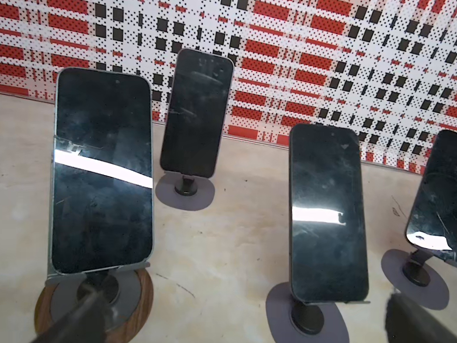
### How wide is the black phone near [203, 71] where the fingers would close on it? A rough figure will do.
7 centimetres

